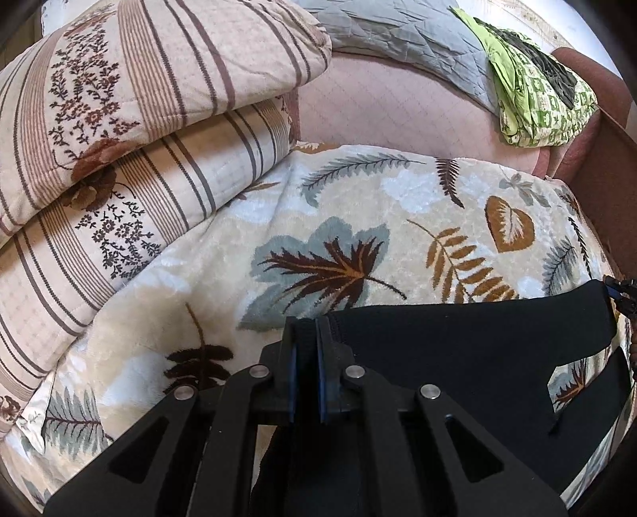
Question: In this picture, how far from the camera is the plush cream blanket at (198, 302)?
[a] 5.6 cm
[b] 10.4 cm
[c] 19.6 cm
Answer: [c]

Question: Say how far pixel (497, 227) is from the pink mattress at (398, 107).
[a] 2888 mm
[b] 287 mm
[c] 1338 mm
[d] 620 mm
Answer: [b]

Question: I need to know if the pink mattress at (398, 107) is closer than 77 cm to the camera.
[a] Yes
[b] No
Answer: [a]

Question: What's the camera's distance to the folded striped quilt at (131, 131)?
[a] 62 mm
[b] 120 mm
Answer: [b]

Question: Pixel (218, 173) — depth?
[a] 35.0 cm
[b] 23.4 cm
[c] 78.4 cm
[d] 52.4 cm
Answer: [b]

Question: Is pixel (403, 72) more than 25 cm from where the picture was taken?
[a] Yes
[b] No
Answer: [a]

